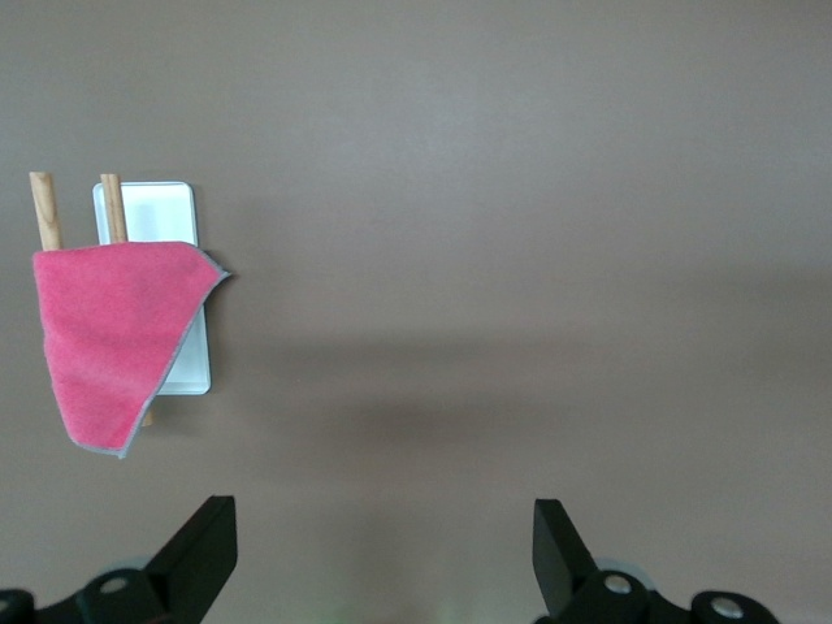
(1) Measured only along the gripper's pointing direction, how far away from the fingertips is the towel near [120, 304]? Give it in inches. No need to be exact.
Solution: About 12 inches
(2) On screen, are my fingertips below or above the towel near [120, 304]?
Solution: Below
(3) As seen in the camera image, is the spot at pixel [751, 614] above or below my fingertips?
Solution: Below
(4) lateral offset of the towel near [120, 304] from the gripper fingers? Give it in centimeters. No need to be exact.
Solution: Left 27 centimeters
